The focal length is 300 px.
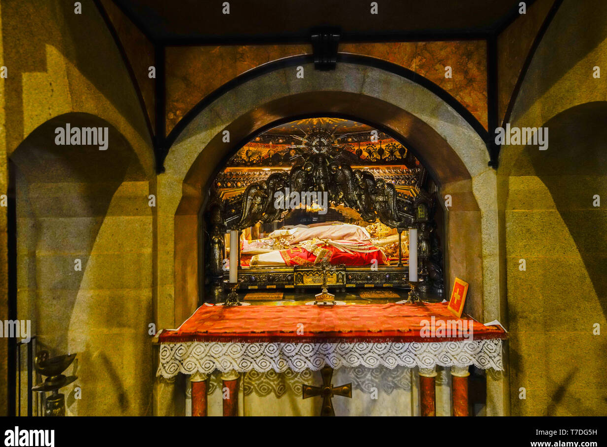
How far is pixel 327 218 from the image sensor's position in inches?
160

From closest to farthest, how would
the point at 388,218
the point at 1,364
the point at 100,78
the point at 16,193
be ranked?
1. the point at 1,364
2. the point at 100,78
3. the point at 16,193
4. the point at 388,218

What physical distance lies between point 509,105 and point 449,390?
2.66m

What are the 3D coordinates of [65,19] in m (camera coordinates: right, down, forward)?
(-1.46, -1.25, 1.85)

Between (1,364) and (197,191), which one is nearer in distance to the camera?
(1,364)

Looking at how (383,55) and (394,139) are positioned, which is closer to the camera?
(383,55)

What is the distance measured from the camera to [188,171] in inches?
112

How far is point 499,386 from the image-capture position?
2715mm

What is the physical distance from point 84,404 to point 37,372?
0.70m

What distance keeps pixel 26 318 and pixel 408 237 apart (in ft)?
12.9

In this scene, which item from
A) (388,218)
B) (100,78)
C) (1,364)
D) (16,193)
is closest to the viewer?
(1,364)

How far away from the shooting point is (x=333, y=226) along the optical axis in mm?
4015

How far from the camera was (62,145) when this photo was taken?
2.34m

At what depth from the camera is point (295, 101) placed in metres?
3.07

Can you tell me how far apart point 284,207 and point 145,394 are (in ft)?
7.42

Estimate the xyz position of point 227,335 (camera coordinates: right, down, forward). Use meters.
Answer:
(-0.66, 0.98, 2.64)

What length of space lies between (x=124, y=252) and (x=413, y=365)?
8.95 ft

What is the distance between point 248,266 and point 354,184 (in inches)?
63.8

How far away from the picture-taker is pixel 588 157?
260 cm

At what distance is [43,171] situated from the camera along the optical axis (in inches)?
101

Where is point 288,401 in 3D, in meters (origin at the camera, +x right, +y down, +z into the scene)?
(-0.15, 1.74, 2.97)

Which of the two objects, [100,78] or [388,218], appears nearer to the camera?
[100,78]

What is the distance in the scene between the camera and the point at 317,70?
2881mm
